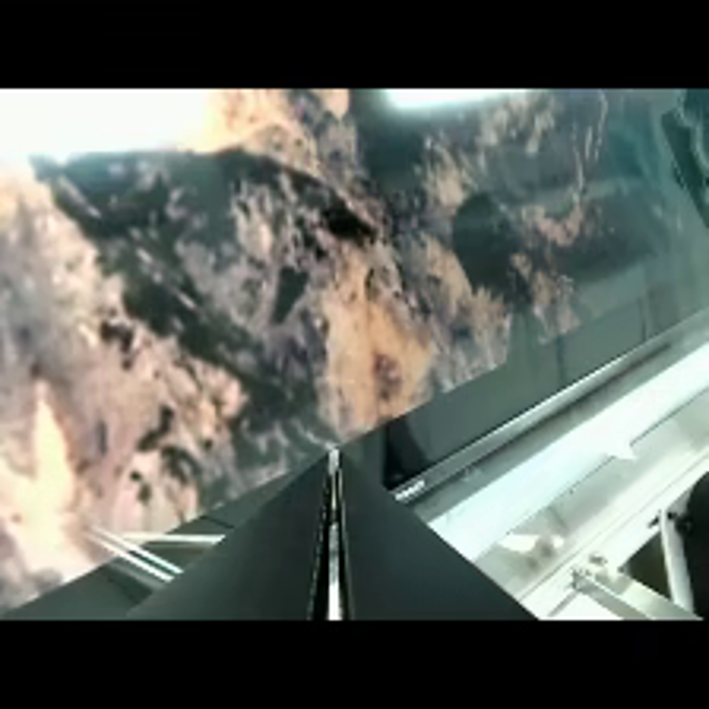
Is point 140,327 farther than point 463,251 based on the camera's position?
No

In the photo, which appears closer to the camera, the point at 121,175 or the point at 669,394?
the point at 121,175

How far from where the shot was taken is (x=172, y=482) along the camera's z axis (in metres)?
0.38

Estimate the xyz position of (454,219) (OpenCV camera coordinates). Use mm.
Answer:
(80, -95, 493)

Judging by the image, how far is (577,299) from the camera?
0.59 m

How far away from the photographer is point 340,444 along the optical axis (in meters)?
0.45

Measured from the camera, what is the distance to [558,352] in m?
0.58

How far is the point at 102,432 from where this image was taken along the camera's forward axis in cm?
35.8

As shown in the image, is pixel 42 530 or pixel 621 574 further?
pixel 621 574

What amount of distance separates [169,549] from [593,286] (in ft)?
1.29

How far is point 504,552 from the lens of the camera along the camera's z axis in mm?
534

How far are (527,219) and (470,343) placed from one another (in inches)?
4.09

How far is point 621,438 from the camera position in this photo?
0.62 m

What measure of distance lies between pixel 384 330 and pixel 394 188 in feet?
0.28

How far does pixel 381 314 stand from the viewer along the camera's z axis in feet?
1.51

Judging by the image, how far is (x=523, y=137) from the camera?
1.742 feet

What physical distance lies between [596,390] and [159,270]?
1.278ft

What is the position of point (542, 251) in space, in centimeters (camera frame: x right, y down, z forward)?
(15.5, -8.5, 55.6)

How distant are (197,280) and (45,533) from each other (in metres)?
0.14

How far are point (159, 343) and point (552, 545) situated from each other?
35.5 centimetres

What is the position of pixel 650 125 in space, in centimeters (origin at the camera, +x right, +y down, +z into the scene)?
(26.9, -20.4, 63.8)
